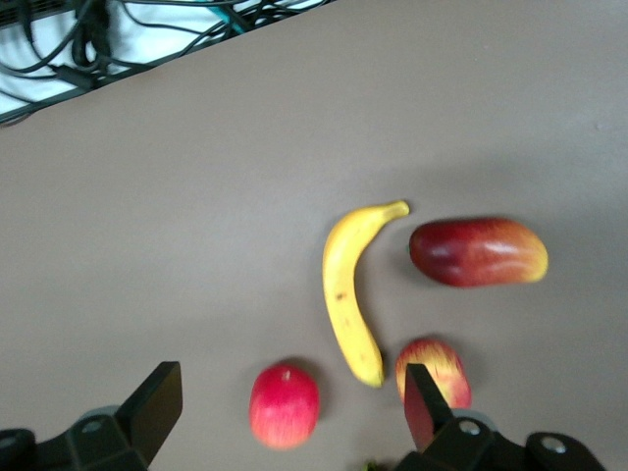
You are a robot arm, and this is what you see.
Test item: indicate whether the banana at <358, 228> is located left or right of the gripper.
A) right
B) left
A

need to line the fingers up with the apple at <285, 406>, which way, left or right?
A) right
B) left
B

Along the approach axis only, how far from the fingertips to the banana at <358, 228>?
A) 107 millimetres
B) 211 millimetres
C) 55 millimetres
B

To aim at the banana at <358, 228>, must I shift up or down in what my camera sees?
A) up
B) down
A

If I want the jaws centered on the apple at <285, 406> vertically in the wrist view, how far up or down do I go?
A) up 118 millimetres
B) down 118 millimetres
B

